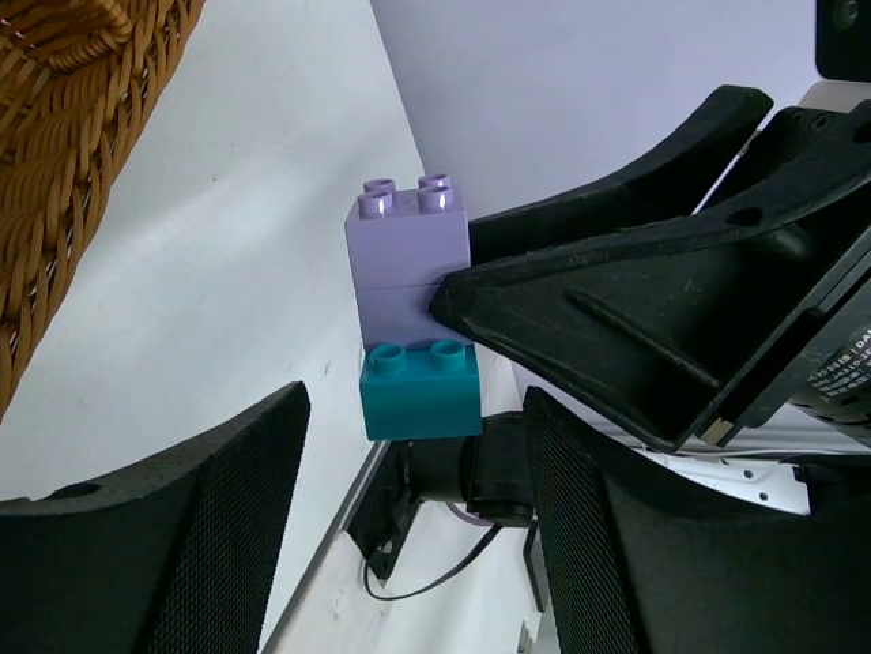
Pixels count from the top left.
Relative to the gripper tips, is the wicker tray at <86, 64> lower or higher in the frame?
Higher.

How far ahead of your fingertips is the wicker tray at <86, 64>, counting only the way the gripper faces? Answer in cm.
~13.8 centimeters.

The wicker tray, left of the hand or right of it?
Left.

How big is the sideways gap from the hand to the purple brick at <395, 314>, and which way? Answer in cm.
Left by 0.5 centimeters.

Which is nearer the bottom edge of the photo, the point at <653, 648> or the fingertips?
The point at <653, 648>.

